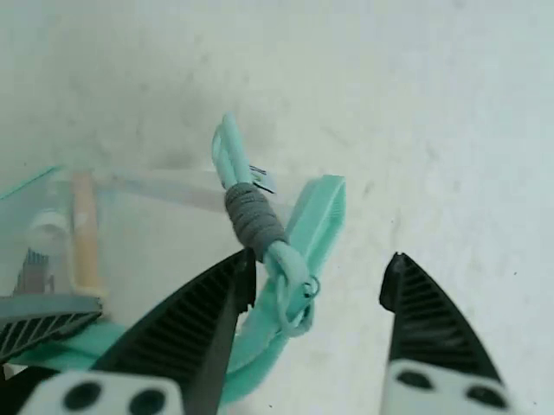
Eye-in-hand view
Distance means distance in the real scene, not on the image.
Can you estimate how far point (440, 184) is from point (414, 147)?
3.6 cm.
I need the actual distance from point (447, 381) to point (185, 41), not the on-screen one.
29.5 cm.
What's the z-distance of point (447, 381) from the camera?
7.8 cm.
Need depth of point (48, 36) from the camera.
29.6 cm.
